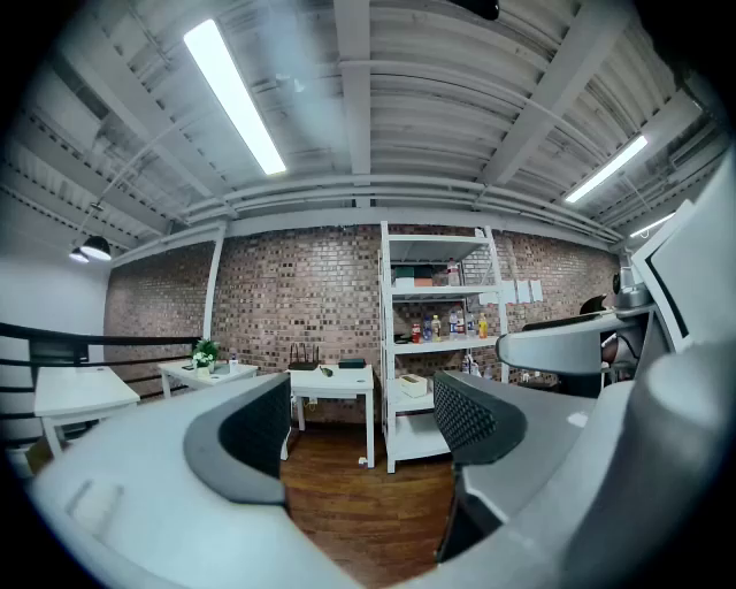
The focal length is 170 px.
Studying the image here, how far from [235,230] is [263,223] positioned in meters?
0.479

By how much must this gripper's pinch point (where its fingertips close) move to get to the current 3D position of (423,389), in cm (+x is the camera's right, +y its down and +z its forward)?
(37.5, 62.5, 96.4)

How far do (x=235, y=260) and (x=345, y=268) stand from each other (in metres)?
1.505

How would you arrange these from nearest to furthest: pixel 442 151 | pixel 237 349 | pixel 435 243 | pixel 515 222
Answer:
pixel 435 243 < pixel 442 151 < pixel 237 349 < pixel 515 222

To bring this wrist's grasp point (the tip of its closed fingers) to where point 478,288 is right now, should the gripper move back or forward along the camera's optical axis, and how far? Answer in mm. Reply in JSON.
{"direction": "forward", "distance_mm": 1119}

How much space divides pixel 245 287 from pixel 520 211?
3.748 m

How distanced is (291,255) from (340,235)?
2.107ft

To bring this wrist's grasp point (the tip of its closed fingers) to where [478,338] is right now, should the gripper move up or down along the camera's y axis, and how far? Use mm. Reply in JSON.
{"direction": "down", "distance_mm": 317}

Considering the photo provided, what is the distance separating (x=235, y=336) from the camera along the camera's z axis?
5.794 ft

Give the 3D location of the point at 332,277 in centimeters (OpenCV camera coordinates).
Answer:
(-39.2, -14.9, 190.7)

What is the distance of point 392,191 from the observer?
1718 millimetres

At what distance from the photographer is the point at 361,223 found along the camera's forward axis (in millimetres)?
2029

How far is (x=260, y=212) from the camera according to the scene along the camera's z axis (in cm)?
206.8

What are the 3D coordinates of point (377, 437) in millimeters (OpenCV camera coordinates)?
(97, 1471, 1437)

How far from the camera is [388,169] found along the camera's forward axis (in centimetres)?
184.4

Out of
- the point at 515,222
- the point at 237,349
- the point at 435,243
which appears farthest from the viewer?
the point at 515,222

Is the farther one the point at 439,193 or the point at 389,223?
the point at 389,223

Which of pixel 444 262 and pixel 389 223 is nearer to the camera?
pixel 444 262

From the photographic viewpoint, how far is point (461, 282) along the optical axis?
6.064ft

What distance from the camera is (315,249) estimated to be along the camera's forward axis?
197.2cm

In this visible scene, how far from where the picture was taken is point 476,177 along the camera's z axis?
1852 mm

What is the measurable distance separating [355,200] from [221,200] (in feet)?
5.307

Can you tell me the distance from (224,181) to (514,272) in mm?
4041

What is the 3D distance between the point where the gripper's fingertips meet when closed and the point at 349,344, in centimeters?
174.6

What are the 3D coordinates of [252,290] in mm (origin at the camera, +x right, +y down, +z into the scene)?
(-1397, -8, 1876)

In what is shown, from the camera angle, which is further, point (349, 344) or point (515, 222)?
point (515, 222)

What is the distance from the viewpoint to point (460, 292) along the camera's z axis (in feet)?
4.111
